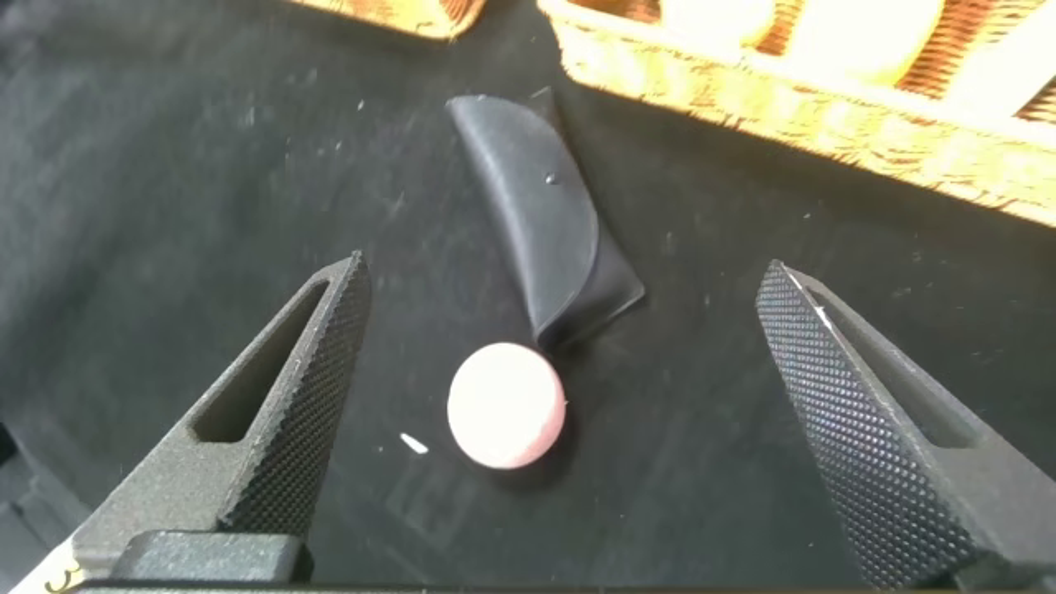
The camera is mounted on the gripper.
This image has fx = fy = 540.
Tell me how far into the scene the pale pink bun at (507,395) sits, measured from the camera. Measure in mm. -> The pale pink bun at (507,395) lies at roughly 290 mm from the camera.
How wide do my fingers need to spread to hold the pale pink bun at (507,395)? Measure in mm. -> In reality, the pale pink bun at (507,395) is 64 mm wide.
